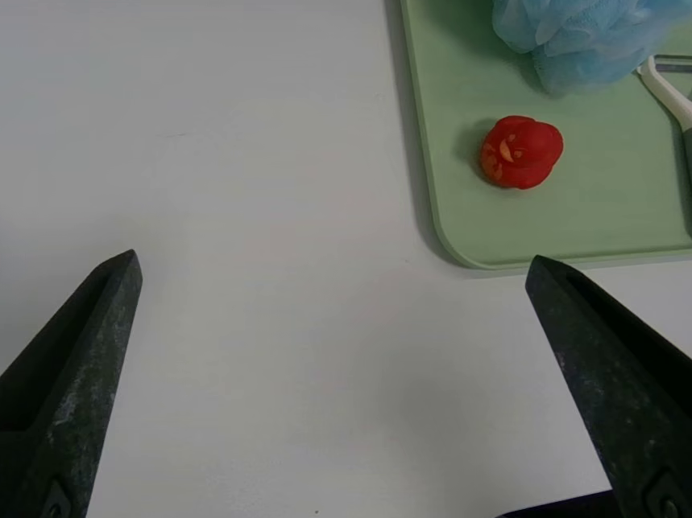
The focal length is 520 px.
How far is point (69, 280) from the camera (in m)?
0.268
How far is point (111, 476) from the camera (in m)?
0.259
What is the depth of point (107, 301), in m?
0.102
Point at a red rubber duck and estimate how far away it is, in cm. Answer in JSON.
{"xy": [523, 147], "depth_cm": 30.8}
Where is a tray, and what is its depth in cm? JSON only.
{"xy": [608, 211], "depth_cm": 34.6}
